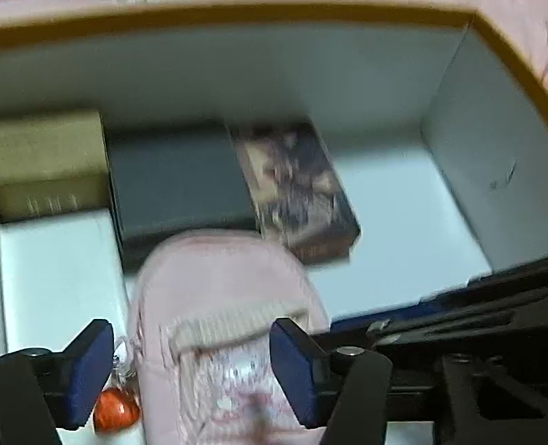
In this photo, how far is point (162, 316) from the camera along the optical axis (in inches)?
7.75

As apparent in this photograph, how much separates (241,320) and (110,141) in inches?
5.24

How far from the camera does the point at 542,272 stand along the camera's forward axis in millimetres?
168

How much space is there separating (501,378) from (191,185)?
0.663 ft

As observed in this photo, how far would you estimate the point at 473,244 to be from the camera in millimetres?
327

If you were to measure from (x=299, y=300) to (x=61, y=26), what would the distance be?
16.3 centimetres

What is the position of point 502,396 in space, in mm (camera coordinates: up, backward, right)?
(-32, -84, 43)

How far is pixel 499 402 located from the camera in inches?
3.32

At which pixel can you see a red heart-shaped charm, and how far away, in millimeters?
(117,409), 190 millimeters

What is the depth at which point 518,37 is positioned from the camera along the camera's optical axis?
52.0 cm

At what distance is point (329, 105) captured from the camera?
1.046 ft

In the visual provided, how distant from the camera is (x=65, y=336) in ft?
0.688

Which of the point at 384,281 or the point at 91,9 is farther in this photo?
the point at 384,281

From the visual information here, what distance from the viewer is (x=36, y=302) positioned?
21.4 centimetres

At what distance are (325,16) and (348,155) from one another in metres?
0.109

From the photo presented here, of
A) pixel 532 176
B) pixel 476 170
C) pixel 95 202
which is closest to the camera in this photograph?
pixel 95 202

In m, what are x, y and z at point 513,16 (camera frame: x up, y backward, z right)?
(0.250, -0.552, 0.309)

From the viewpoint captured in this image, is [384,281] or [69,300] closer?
[69,300]
